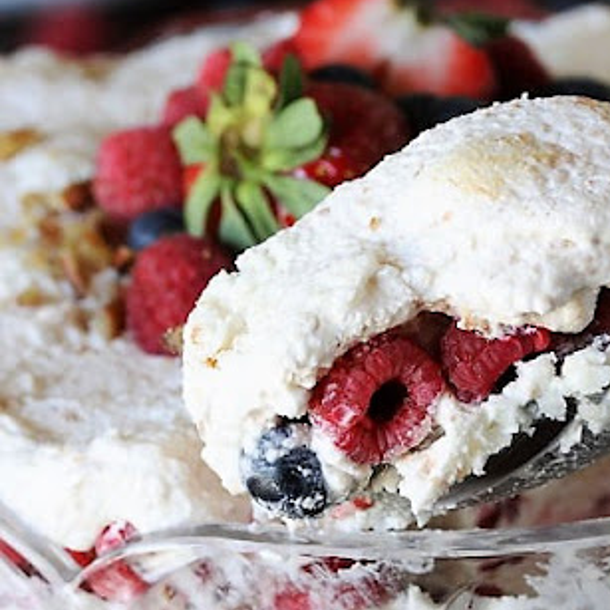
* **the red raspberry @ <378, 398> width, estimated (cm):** 1.8
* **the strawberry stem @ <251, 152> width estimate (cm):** 2.8
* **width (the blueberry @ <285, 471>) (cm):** 1.4
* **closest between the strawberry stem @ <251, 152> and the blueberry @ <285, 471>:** blueberry
